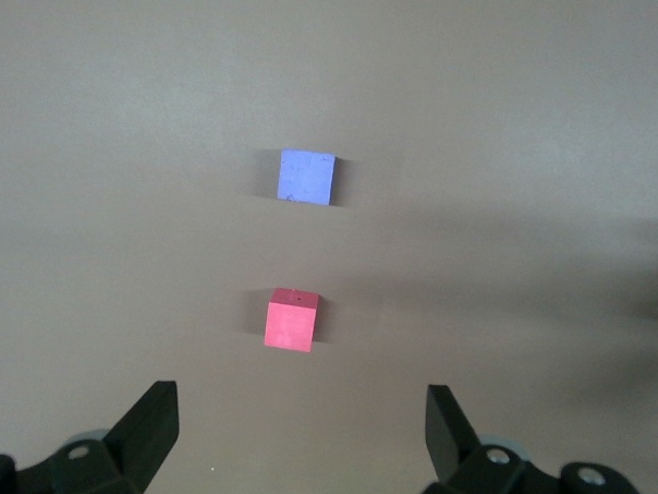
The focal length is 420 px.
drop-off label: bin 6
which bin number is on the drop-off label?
The drop-off label says bin 6.
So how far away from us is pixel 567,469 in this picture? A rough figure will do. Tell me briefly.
The camera sees pixel 567,469 at a depth of 10 cm.
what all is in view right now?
A blue cube, a pink cube and two black gripper fingers over a plain grayish surface.
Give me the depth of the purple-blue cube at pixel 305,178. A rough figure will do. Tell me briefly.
Along the camera's viewing axis, the purple-blue cube at pixel 305,178 is 49 cm out.
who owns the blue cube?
can't tell from the photo
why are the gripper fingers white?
They aren't white, the gripper fingers are black.
